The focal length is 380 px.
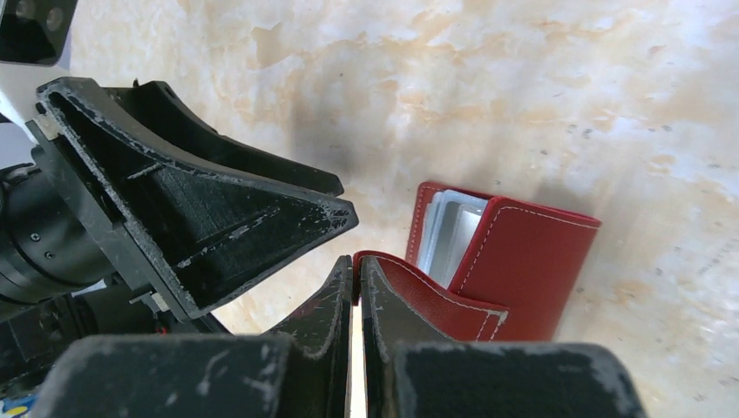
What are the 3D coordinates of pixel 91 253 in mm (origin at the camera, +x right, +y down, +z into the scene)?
(-123, 19, 165)

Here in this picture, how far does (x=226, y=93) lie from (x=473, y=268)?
0.241m

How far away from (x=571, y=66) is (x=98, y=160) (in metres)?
0.196

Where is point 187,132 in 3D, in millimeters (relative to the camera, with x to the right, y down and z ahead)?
(-100, -43, 206)

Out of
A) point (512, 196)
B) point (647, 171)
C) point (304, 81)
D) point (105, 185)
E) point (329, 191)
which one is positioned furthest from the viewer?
point (304, 81)

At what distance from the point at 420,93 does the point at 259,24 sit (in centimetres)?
14.1

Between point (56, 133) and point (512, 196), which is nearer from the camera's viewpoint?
point (56, 133)

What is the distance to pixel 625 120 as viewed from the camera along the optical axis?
6.28 inches

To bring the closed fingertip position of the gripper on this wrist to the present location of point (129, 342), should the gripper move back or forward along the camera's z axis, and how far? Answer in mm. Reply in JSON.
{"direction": "back", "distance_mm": 116}

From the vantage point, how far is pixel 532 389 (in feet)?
0.101

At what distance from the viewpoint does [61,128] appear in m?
0.127

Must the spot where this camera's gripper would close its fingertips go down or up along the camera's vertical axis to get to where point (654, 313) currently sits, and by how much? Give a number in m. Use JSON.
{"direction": "down", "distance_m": 0.024}

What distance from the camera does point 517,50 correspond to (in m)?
0.179

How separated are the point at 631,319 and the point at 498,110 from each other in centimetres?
11.4

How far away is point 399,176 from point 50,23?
7.01 inches

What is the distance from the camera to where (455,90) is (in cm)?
19.8

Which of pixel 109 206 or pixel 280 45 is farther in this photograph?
pixel 280 45

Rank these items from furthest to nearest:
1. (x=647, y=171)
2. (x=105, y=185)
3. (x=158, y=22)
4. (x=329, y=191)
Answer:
1. (x=158, y=22)
2. (x=329, y=191)
3. (x=647, y=171)
4. (x=105, y=185)

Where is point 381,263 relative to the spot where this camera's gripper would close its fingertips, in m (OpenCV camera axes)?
(0.009, 0.001, 0.006)

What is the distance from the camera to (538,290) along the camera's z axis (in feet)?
0.542

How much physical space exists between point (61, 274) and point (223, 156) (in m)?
0.093

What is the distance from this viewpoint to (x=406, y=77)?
0.212 metres

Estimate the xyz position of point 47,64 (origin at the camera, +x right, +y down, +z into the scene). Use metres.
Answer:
(-0.146, -0.067, 0.169)

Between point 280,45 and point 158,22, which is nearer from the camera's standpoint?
point 280,45

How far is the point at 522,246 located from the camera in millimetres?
158

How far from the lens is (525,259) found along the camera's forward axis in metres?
0.160

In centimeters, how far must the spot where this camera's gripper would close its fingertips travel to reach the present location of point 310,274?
13.4
